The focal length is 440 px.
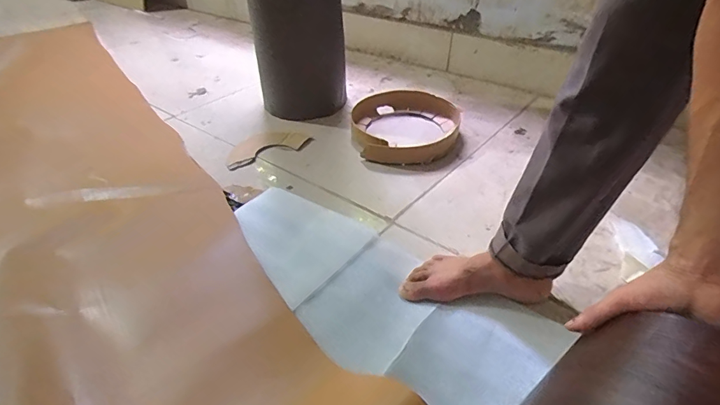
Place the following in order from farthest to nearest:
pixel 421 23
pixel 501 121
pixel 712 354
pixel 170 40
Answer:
1. pixel 170 40
2. pixel 421 23
3. pixel 501 121
4. pixel 712 354

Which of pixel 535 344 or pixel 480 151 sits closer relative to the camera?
pixel 535 344

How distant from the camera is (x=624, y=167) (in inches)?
21.44

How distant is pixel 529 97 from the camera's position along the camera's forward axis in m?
1.402

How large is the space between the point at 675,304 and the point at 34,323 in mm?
798

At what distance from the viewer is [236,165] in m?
1.072

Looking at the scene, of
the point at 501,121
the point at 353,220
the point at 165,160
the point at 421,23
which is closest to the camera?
the point at 353,220

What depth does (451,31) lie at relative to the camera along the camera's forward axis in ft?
5.067

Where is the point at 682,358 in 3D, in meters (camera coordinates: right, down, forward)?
(0.272, 0.132, 0.367)

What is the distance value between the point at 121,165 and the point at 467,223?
3.522 feet

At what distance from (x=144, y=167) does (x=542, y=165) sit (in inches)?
48.22

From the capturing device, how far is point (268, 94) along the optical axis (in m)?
1.320

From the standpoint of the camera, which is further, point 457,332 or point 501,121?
point 501,121

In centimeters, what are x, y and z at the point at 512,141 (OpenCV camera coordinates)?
(41.0, -16.5, 117.0)

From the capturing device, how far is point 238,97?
1460 millimetres

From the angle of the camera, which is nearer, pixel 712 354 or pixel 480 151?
pixel 712 354

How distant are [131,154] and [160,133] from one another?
0.132 meters

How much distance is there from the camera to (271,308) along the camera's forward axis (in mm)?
697

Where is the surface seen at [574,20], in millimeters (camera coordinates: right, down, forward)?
(631, -538, 1282)

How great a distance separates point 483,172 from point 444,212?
0.185m

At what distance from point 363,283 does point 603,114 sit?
0.441 metres

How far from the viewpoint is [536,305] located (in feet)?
2.295

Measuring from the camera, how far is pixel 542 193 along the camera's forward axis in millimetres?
585
